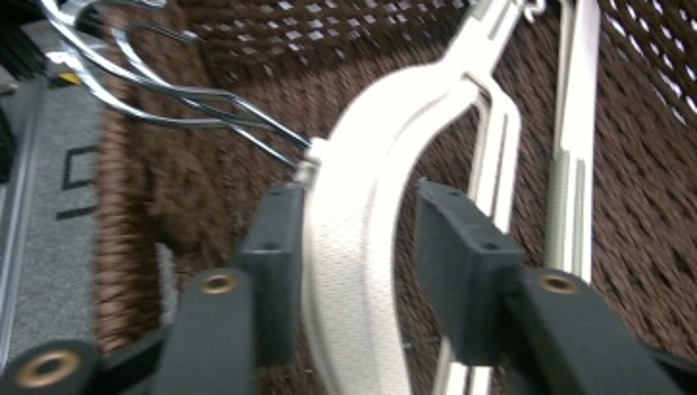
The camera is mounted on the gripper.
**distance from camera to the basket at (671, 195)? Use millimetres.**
It's about 210 mm away.

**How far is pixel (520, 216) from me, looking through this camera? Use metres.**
Estimated at 0.207 m.

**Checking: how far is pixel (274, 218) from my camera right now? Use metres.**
About 0.090 m from the camera.

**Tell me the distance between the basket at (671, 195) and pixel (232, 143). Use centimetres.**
Best guess: 22.2 cm.

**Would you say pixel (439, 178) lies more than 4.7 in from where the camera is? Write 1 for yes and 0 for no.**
1

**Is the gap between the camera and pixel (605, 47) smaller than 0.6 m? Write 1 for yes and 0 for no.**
1

